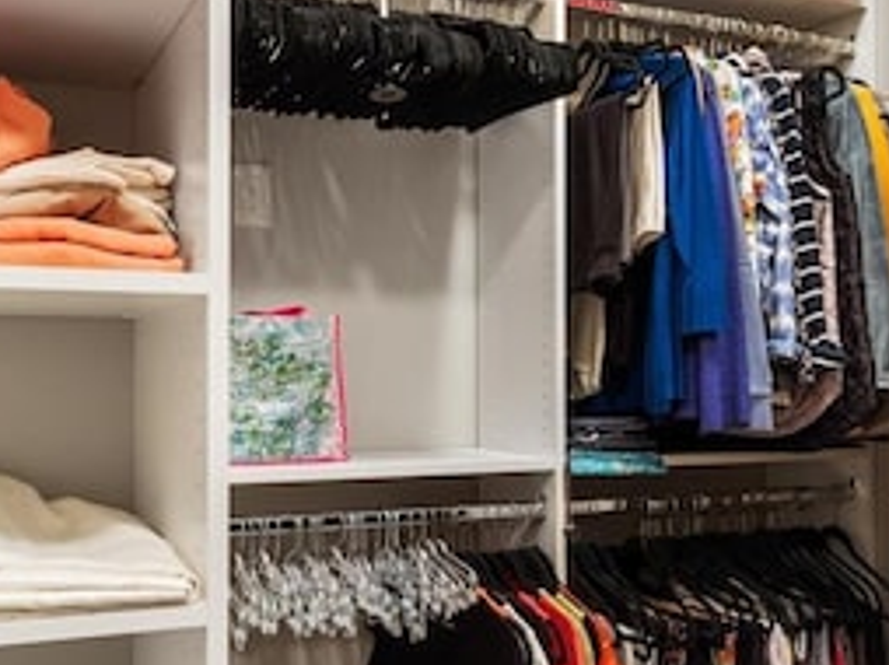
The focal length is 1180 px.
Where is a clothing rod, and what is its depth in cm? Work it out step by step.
Location: (386, 519)
Edge pixels: (232, 526), (547, 509)
Span in the image = √((547 - 232)² + (526 - 509)²) = 315 px
True span ≈ 51.4 cm
Depth = focal length × true span / span in the image = 1180 × 51.4 / 315 = 192.5 cm
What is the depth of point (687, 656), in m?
2.109
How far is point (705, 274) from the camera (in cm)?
202.4
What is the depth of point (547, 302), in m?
2.125
